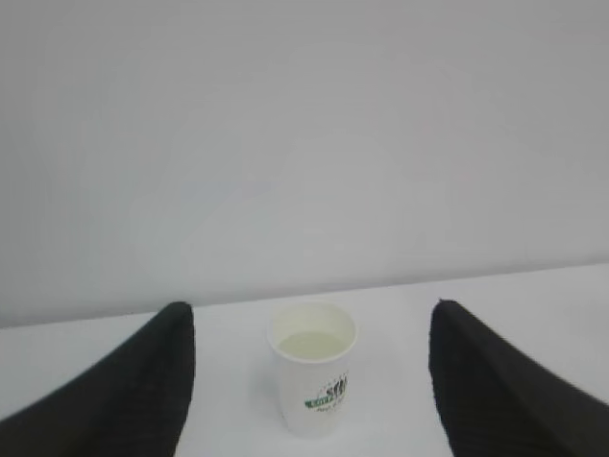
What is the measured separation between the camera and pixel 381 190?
63.1 centimetres

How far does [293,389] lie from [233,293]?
276 mm

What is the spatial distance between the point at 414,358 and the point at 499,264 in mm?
264

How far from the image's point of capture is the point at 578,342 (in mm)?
583

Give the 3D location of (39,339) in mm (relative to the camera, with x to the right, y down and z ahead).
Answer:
(-331, 139, 602)

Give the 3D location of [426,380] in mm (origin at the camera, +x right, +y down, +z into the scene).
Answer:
(134, 168, 531)

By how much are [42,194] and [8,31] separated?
18.3 centimetres

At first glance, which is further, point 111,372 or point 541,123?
point 541,123

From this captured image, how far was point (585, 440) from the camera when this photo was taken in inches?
2.63

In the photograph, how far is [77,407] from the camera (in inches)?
2.91

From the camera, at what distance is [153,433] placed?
8.8 centimetres

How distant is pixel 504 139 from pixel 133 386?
0.63 metres

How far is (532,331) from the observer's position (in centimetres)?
60.0

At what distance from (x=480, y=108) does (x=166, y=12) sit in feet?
1.26

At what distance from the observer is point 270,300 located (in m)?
0.67

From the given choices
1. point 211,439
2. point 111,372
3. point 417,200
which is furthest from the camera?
point 417,200

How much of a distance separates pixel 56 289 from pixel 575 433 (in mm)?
676

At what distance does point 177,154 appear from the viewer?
55.9 centimetres

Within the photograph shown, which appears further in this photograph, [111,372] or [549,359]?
[549,359]

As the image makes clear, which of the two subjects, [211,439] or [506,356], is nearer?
[506,356]

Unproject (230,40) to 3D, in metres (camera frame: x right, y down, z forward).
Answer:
(-0.080, -0.201, 0.500)

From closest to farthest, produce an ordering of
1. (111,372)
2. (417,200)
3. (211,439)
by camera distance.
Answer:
(111,372), (211,439), (417,200)

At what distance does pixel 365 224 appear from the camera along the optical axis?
2.151 ft
